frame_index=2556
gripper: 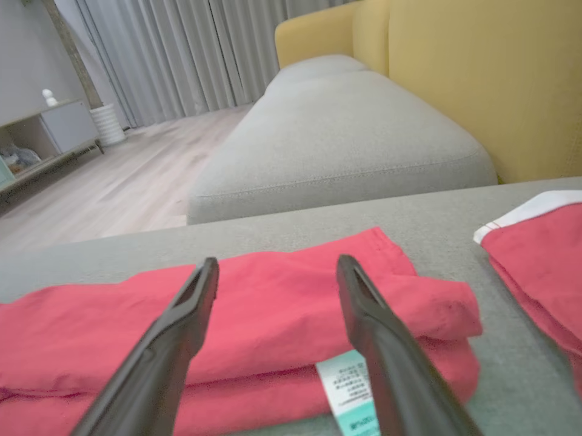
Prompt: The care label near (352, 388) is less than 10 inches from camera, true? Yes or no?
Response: Yes.

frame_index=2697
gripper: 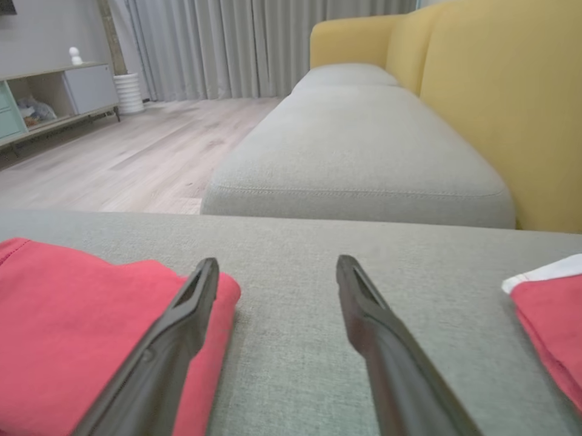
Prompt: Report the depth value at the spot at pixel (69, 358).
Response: 5.7 inches.

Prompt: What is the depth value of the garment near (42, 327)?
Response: 6.1 inches.

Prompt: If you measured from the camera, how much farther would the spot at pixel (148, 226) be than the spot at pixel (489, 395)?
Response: 7.6 inches.

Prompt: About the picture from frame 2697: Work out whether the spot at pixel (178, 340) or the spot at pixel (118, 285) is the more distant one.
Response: The spot at pixel (118, 285).

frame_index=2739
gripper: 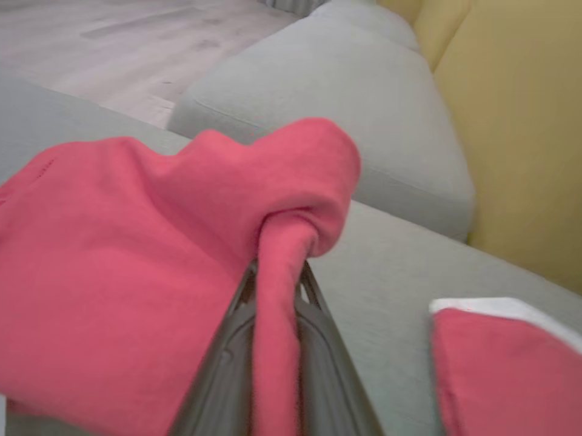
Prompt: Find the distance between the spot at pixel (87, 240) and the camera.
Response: 4.6 inches.

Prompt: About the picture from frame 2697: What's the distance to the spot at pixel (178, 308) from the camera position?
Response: 3.2 inches.

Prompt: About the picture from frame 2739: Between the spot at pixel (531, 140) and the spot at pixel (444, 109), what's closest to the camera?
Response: The spot at pixel (531, 140).

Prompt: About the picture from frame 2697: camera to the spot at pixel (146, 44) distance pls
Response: 133.6 inches.

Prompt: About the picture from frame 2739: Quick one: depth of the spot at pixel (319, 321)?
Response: 2.8 inches.

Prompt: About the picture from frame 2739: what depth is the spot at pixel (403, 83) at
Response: 30.9 inches.

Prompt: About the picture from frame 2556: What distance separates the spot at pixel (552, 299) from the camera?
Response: 6.0 inches.

